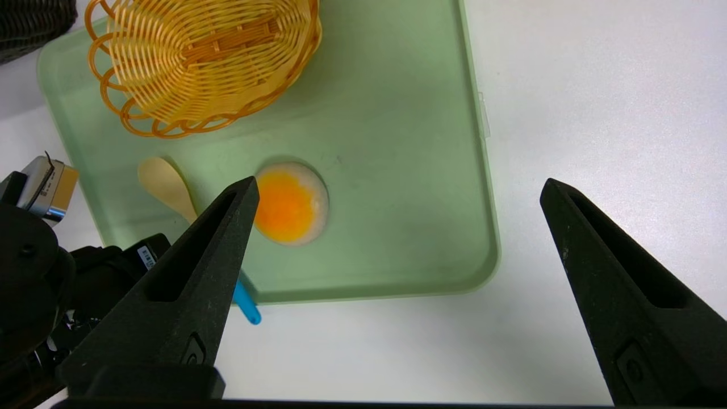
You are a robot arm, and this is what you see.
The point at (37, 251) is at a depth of 201 millimeters.
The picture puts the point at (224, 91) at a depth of 281 millimeters.
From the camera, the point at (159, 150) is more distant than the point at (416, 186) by 62 millimeters.
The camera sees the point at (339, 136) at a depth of 283 millimeters.
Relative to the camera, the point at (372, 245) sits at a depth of 299 millimeters.
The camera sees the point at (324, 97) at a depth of 278 millimeters.
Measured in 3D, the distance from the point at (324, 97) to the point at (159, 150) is 173 millimeters.
